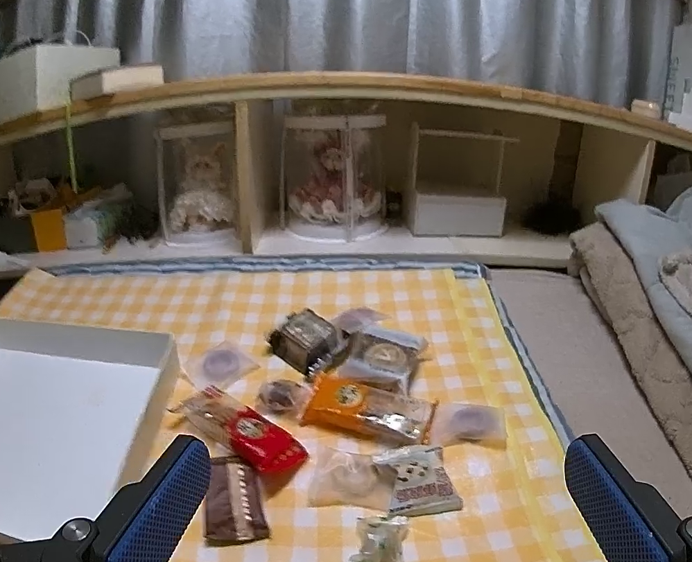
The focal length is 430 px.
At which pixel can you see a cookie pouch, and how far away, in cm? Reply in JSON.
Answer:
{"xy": [419, 479], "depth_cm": 32.0}

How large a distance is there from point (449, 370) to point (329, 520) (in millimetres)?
230

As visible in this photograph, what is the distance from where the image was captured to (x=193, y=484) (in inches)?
3.71

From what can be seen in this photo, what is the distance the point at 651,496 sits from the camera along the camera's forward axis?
0.064 meters

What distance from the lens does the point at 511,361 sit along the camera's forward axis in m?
0.480

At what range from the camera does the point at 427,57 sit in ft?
2.640

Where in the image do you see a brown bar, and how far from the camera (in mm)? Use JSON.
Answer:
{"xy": [234, 499], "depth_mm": 318}

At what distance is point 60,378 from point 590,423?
2.050 ft

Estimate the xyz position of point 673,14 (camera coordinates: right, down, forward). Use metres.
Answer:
(0.791, -0.706, 0.670)

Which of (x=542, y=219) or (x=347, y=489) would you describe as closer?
(x=347, y=489)

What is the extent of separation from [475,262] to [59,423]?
63.0 cm

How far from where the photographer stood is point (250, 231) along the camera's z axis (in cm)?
67.3

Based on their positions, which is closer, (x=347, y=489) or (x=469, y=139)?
(x=347, y=489)

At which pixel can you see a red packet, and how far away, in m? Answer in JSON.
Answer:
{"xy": [258, 439], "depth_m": 0.354}

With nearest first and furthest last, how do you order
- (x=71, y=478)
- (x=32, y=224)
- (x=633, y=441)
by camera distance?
(x=71, y=478) → (x=633, y=441) → (x=32, y=224)

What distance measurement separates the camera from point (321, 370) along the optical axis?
45.5cm

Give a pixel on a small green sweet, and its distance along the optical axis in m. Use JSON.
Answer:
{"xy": [380, 542], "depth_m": 0.273}

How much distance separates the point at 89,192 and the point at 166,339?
2.015ft

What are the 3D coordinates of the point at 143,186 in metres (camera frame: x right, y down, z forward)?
(-0.474, -0.225, 0.901)

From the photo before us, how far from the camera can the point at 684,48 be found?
0.668m

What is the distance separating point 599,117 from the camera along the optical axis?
21.79 inches
